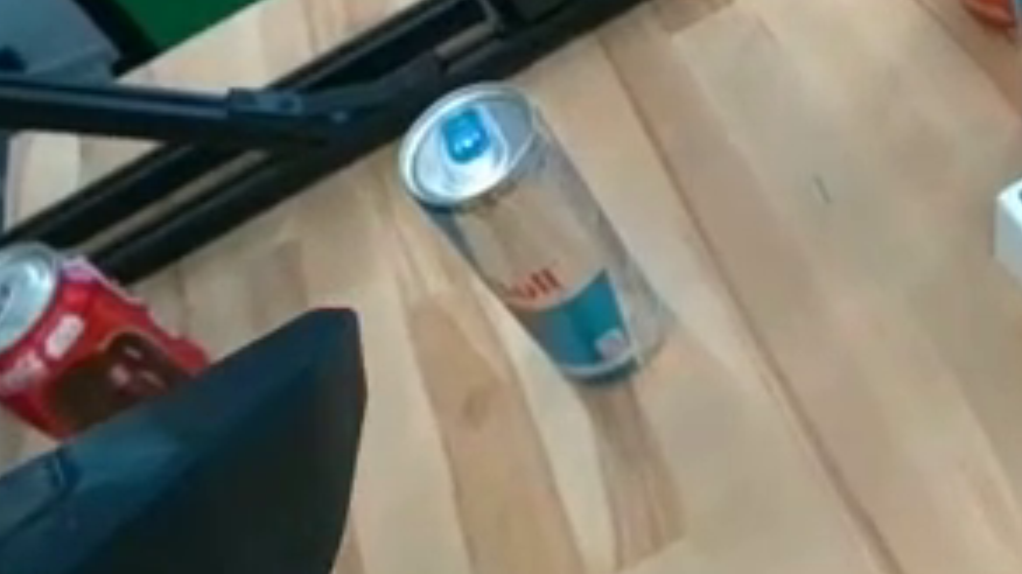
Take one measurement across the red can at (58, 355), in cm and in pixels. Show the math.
Actual size ≈ 5.9 cm
Edges: (18, 410), (112, 284)
Size in pixels = √((112 - 18)² + (410 - 284)²) = 157 px
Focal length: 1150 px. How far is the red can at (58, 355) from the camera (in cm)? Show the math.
Depth = focal length · actual size / size in pixels = 1150 · 5.9 / 157 = 43.2 cm
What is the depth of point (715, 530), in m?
0.421
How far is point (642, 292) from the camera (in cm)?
46.2
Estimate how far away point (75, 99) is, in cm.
54.0
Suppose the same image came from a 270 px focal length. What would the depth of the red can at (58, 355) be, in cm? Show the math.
Depth = focal length · actual size / size in pixels = 270 · 5.9 / 157 = 10.1 cm
